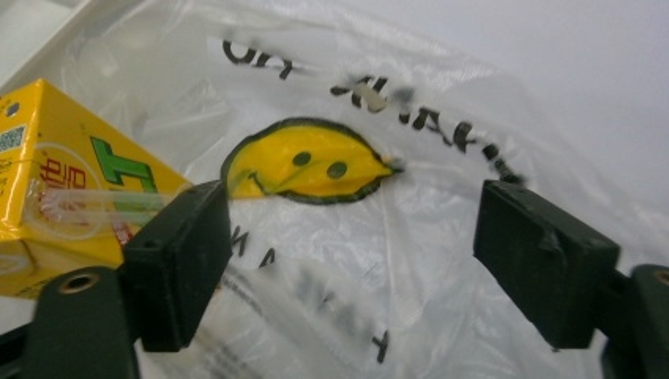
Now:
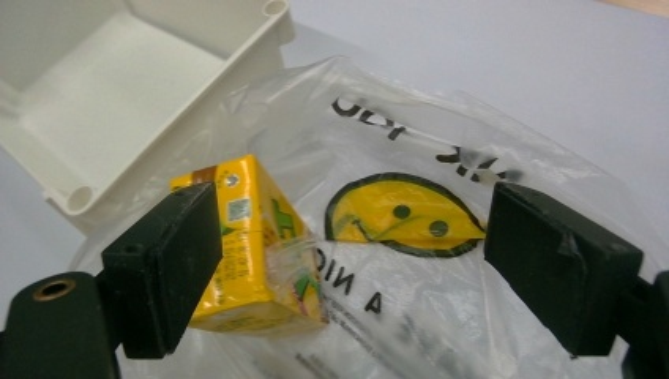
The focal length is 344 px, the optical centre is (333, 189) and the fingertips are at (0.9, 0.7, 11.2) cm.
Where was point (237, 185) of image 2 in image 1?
[17, 115]
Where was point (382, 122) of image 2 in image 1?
[280, 64]
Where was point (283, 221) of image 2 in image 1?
[122, 167]
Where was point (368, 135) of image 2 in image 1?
[266, 81]
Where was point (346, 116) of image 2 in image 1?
[242, 63]
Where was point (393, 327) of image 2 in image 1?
[288, 285]
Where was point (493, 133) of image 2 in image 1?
[366, 42]
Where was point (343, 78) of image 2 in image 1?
[200, 6]
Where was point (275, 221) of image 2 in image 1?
[97, 162]
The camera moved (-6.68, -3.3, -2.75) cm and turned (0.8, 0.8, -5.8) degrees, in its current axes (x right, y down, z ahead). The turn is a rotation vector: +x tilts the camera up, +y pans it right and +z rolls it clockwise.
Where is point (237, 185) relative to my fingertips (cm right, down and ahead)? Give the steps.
Same point in image 1: (17, 115)
Lens distortion: small
With the camera's turn undone = (17, 115) rotated by (-0.8, -0.8, 5.8) degrees = (18, 87)
Parallax in x = 18 - 237 = -219 px
Pixels from centre = 18 - 333 = -315 px
Depth = (focal length * move right - pixels from centre * move ahead) / parallax = (344 * (-6.68) - (-315) * (-2.75)) / (-219) = (-2297.92 - 866.25) / (-219) = -3164.17 / (-219) = 14.4 cm
Right of the camera = (x - centre x) * depth / focal length = (237 - 333) * 14.4 / 344 = -4.0 cm
Down from the camera = (y - centre y) * depth / focal length = (185 - 189) * 14.4 / 344 = -0.2 cm
From the fingertips = (right, down, depth) - fingertips = (-4.0, -0.2, 14.4) - (0.9, 0.7, 11.2) = (-4.9, -0.9, 3.2) cm
Between the fingers? no
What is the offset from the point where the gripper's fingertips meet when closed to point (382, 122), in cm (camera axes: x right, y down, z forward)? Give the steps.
Same point in image 1: (280, 64)
Lens distortion: small
With the camera's turn undone = (280, 64) rotated by (-0.8, -0.8, 5.8) degrees = (288, 64)
Parallax in x = 288 - 382 = -94 px
Pixels from centre = 288 - 333 = -45 px
Depth = (focal length * move right - pixels from centre * move ahead) / parallax = (344 * (-6.68) - (-45) * (-2.75)) / (-94) = (-2297.92 - 123.75) / (-94) = -2421.67 / (-94) = 25.8 cm
Right of the camera = (x - centre x) * depth / focal length = (382 - 333) * 25.8 / 344 = 3.7 cm
Down from the camera = (y - centre y) * depth / focal length = (122 - 189) * 25.8 / 344 = -5.0 cm
From the fingertips = (right, down, depth) - fingertips = (3.7, -5.0, 25.8) - (0.9, 0.7, 11.2) = (2.8, -5.7, 14.6) cm
Between the fingers? no
